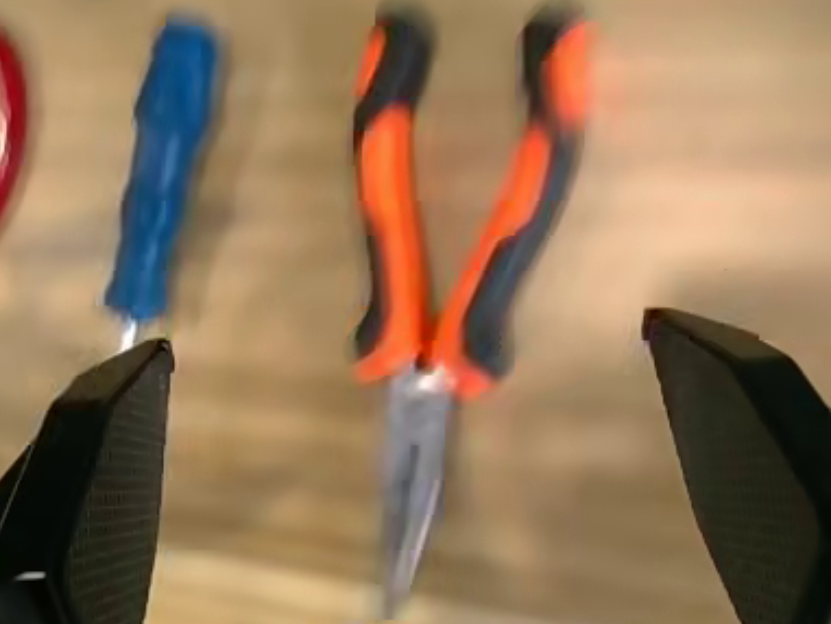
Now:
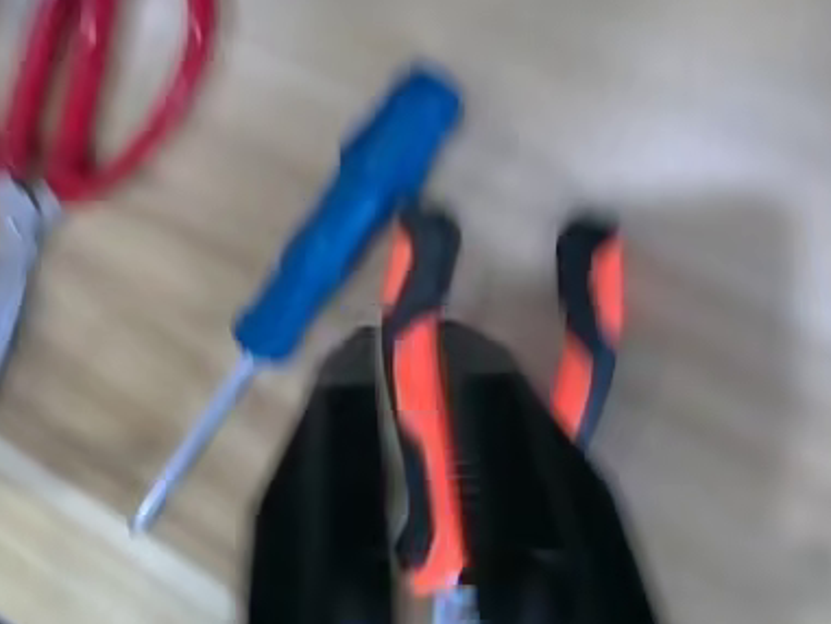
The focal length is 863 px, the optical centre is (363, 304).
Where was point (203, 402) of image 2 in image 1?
hidden
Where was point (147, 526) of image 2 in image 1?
hidden
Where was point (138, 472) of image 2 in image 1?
hidden
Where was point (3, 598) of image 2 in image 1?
out of view
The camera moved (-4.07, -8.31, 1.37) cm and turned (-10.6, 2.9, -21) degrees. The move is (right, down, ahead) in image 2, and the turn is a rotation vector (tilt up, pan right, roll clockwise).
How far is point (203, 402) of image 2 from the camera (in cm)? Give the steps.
Match in image 1: hidden, so can't triangulate
Depth ≈ 25.3 cm
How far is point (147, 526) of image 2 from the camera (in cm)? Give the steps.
Match in image 1: hidden, so can't triangulate
Depth ≈ 25.7 cm
